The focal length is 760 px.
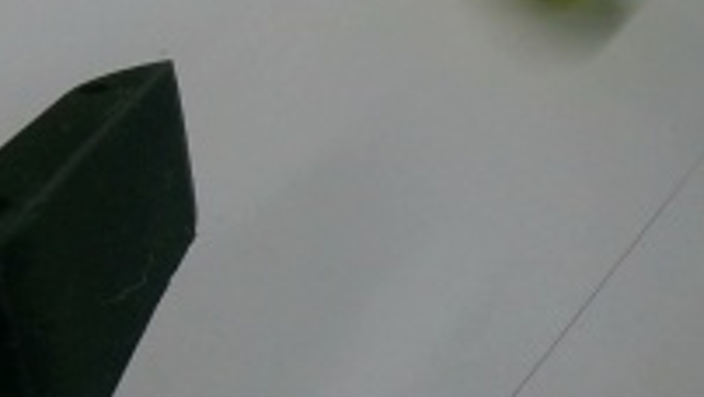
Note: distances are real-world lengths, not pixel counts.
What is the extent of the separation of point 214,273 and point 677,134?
0.18 meters

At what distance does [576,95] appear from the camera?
284mm

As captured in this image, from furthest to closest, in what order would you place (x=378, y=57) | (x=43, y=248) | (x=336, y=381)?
(x=378, y=57) → (x=336, y=381) → (x=43, y=248)

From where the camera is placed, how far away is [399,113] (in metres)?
0.27

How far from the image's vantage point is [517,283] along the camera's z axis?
0.24 meters

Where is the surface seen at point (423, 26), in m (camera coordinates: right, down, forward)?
(0.029, -0.068, 0.293)

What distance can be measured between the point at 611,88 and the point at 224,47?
14.8 cm

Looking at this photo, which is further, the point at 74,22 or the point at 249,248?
the point at 74,22

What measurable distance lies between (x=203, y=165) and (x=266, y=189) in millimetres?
22

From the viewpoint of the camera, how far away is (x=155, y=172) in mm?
93

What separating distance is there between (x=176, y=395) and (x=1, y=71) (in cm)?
12.5

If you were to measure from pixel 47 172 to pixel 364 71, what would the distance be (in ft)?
0.68

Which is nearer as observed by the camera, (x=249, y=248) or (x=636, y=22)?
(x=249, y=248)

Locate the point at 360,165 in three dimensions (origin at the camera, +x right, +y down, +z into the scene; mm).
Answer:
(4, -11, 255)

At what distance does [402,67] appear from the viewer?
280mm

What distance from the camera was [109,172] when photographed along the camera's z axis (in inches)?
3.31

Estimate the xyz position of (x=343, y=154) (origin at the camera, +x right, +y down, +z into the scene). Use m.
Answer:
(-0.002, -0.015, 0.257)

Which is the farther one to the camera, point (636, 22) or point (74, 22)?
point (636, 22)

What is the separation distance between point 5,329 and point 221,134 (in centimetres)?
18.6

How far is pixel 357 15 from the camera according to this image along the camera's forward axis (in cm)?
29.1

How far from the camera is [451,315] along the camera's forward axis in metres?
0.23

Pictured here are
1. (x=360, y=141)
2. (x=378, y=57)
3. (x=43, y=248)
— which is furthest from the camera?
(x=378, y=57)

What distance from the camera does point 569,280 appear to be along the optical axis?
24.1cm
